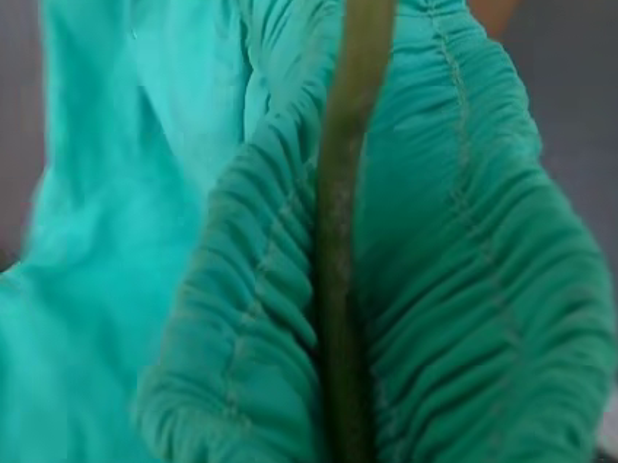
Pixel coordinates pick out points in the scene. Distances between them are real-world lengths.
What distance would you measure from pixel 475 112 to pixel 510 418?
0.043 meters

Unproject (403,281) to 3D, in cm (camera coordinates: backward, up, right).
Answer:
(-7.3, -0.6, 1.2)

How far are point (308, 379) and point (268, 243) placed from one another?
1.6 centimetres

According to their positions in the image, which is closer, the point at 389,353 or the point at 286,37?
the point at 389,353

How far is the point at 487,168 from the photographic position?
0.080 meters

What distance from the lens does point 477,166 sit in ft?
0.265

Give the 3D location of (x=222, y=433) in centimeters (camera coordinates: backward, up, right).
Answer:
(-5.9, -2.1, -0.9)

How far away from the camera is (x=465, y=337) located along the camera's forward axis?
0.072 m

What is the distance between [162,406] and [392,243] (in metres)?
0.035

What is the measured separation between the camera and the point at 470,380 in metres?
0.070

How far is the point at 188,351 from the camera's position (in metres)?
0.061

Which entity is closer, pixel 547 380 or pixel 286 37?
pixel 547 380

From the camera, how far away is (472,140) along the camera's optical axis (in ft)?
0.275

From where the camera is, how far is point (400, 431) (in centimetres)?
6.9

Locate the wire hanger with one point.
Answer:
[349,233]

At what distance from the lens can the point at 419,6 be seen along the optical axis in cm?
9.3

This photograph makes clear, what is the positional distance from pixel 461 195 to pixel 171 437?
4.8cm
